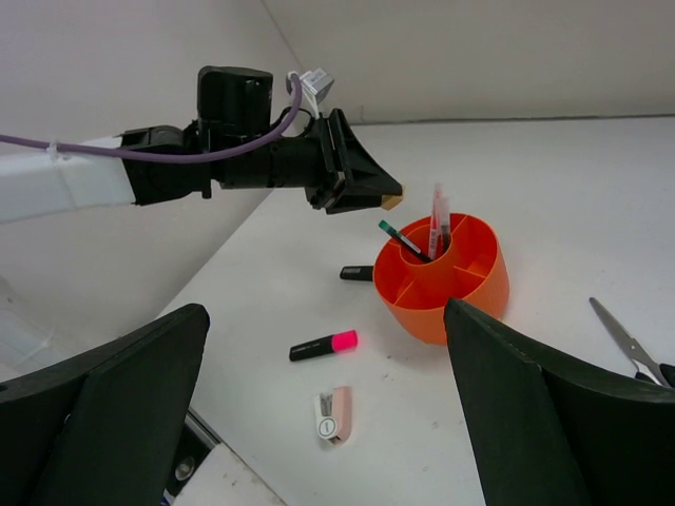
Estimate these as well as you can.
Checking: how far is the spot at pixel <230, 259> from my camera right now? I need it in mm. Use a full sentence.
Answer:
Relative to the camera, the spot at pixel <230, 259> sits at a depth of 867 mm.
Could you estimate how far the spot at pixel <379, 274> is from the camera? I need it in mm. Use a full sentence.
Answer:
The distance between the lens and the spot at pixel <379, 274> is 512 mm.
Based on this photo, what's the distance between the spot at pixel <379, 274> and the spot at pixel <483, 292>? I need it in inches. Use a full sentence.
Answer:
Taking depth into account, the spot at pixel <379, 274> and the spot at pixel <483, 292> are 5.2 in apart.
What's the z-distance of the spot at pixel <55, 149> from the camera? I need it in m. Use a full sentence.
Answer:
Seen from the camera, the spot at pixel <55, 149> lies at a depth of 0.374 m.
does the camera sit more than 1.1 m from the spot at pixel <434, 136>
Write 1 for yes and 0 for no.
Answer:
0
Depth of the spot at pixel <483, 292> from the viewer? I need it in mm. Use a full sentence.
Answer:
The range from the camera to the spot at pixel <483, 292> is 429 mm.
